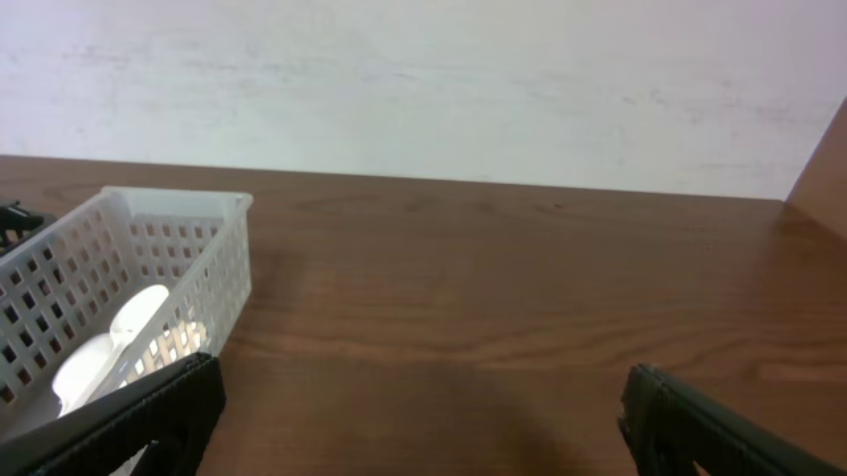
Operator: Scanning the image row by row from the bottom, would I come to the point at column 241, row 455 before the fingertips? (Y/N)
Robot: Y
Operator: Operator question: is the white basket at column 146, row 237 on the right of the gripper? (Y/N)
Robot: N
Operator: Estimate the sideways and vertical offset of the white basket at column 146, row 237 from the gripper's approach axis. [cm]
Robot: 23 left, 8 down
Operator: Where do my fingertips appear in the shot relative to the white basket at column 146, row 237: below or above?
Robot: below
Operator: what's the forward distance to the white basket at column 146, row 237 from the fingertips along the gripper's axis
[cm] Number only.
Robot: 25
